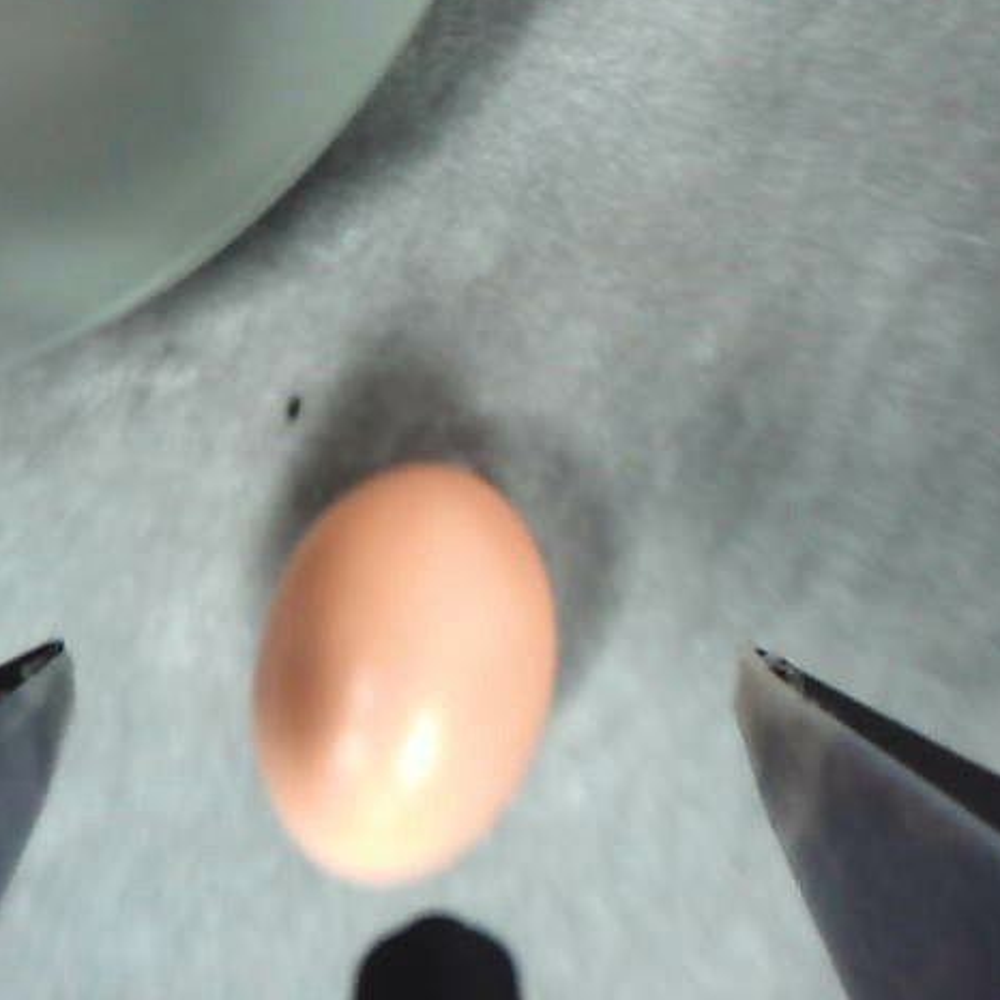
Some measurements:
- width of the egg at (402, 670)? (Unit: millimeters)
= 42
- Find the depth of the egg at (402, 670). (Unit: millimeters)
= 128
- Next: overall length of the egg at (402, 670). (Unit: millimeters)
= 60
